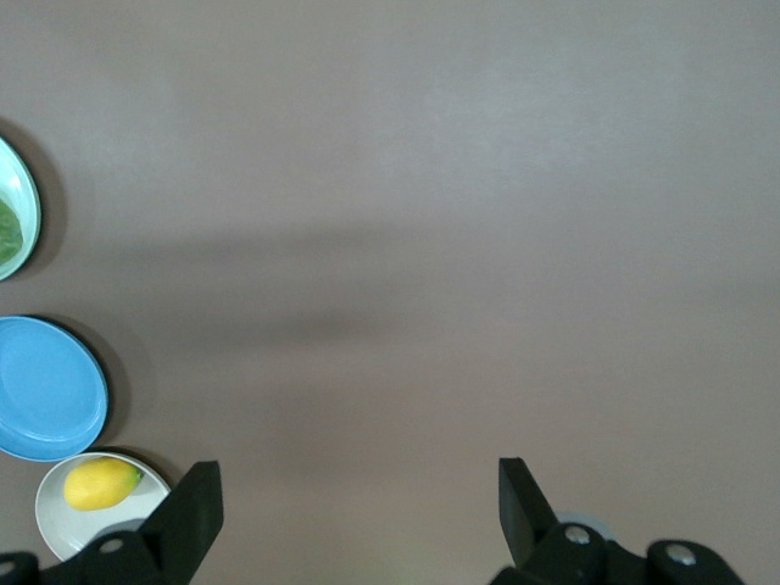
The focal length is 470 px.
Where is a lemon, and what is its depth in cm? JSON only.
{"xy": [101, 484], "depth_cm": 58.8}
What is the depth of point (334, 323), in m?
0.564
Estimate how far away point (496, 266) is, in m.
0.533
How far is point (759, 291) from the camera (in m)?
0.520
